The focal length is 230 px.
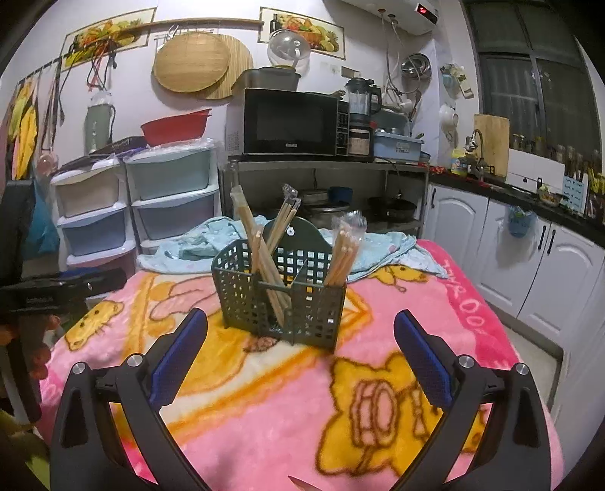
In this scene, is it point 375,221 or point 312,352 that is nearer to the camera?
point 312,352

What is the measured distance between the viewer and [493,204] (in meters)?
0.909

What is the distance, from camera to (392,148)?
1.115 metres

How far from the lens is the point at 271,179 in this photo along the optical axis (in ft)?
3.917

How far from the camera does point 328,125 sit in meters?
0.840

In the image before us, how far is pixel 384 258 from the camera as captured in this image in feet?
1.723

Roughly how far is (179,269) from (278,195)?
0.839m

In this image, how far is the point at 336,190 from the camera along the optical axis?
3.897 feet

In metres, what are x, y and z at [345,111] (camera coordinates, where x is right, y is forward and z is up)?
(0.196, 0.866, 0.586)

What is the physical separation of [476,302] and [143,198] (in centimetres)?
100.5

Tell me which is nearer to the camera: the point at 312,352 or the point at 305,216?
the point at 312,352

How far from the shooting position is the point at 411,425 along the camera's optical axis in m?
0.176

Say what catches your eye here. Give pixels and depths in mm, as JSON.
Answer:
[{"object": "holder", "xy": [280, 298], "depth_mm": 286}]

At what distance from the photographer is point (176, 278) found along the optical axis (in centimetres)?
45.2

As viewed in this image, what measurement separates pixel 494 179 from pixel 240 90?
5.624ft

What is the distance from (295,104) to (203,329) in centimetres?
87.4

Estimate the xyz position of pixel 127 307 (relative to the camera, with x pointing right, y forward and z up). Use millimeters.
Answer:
(-333, 347, -115)

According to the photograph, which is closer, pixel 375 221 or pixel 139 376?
pixel 139 376
